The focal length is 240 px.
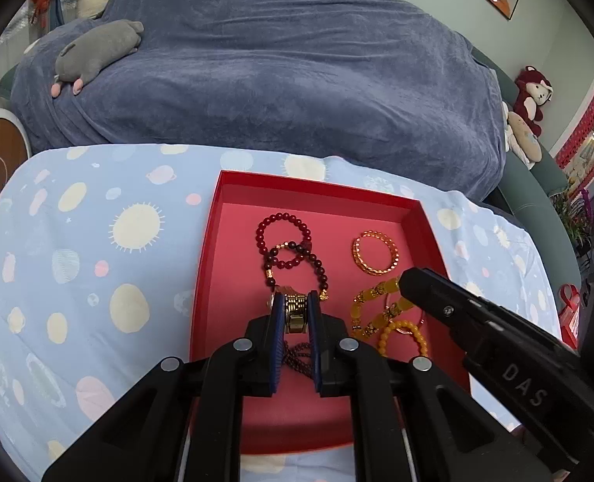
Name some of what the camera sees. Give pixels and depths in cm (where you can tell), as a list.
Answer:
- red tray (217,233)
- grey plush (97,50)
- gold chain bracelet (375,254)
- gold metal watch band (296,314)
- blue blanket (295,81): 61.5 cm
- yellow bead bracelet (377,307)

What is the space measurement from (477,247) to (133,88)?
3.189 feet

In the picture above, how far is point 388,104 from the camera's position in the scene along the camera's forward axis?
2.274ft

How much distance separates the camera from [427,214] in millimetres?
341

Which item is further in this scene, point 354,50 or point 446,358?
point 354,50

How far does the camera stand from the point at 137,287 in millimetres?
189

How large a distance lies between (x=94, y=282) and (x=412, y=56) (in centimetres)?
131.8

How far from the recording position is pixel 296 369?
0.605 ft

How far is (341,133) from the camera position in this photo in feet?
2.27

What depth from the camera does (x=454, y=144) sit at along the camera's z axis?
74.9 centimetres

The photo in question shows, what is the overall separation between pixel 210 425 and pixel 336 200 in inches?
9.87

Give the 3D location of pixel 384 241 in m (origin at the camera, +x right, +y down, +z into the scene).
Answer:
(0.108, 0.001, 0.284)

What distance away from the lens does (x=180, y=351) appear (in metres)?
0.17

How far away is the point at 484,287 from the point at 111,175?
577 mm

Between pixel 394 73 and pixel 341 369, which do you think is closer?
pixel 341 369

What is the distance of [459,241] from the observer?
0.32m

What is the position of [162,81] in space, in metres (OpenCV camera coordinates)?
(-0.411, -0.485, 0.522)

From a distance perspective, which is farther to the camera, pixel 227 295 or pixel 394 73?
pixel 394 73
